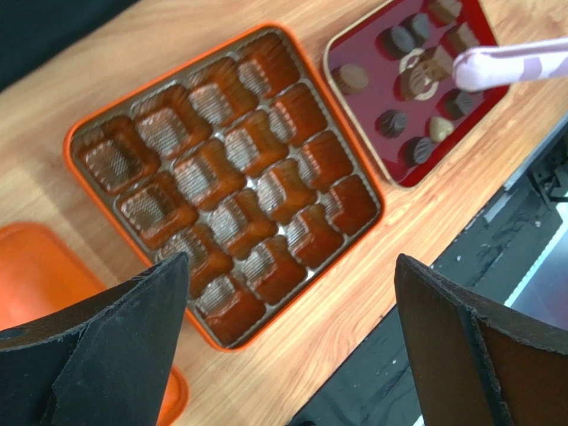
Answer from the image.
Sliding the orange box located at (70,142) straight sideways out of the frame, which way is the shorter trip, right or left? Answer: left
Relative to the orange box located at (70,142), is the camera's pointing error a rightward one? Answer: yes
